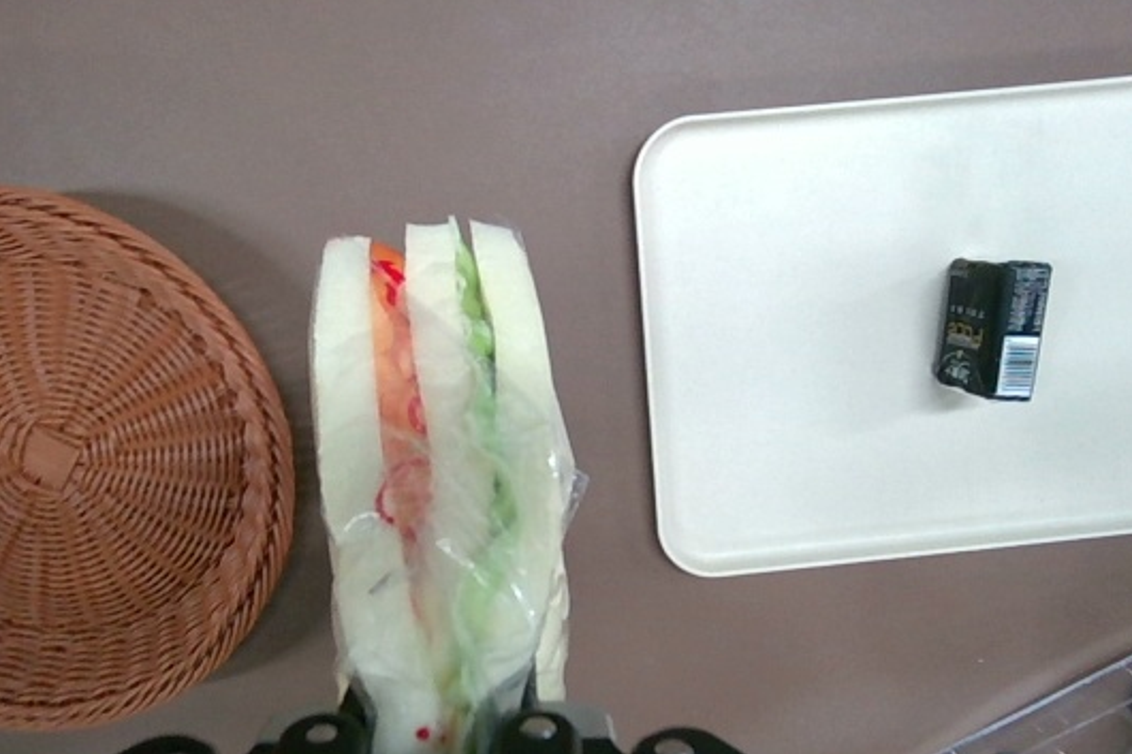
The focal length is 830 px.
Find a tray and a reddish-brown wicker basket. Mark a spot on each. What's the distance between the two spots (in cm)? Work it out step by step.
Tray: pixel (804, 231), depth ≈ 46.6 cm
Reddish-brown wicker basket: pixel (77, 445), depth ≈ 46.3 cm
Difference in the image plane ≈ 42.6 cm
Depth difference = 46.6 − 46.3 = 0.3 cm
Total distance = √(difference in the image plane² + depth difference²) = √(42.6² + 0.3²) = 42.6 cm
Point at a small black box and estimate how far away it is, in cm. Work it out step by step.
Position in the image: (998, 300)
Opposite edges: (983, 395), (1001, 264)
Size in pixels = √((1001 − 983)² + (395 − 264)²) = 132 px
True size ≈ 6.9 cm
Distance = focal length × true size ÷ size in pixels = 830 × 6.9 ÷ 132 = 43.4 cm
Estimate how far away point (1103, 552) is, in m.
0.514
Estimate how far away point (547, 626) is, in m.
0.142
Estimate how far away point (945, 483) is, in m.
0.500
